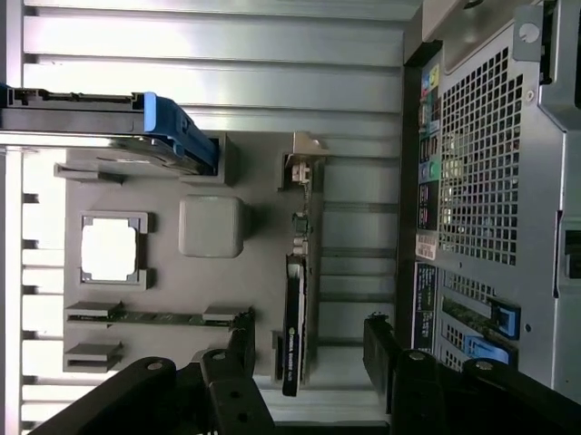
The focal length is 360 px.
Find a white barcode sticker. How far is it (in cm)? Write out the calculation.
Pixel: (427, 244)
Endpoints: (426, 235), (426, 258)
Apparent size = 258 - 235 = 23 px
Physical size ≈ 1.8 cm
Distance from the camera = focal length × physical size / apparent size = 360 × 1.8 / 23 = 28.2 cm
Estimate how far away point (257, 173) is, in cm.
30.5
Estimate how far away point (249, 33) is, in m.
0.31
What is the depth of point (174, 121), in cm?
15.8
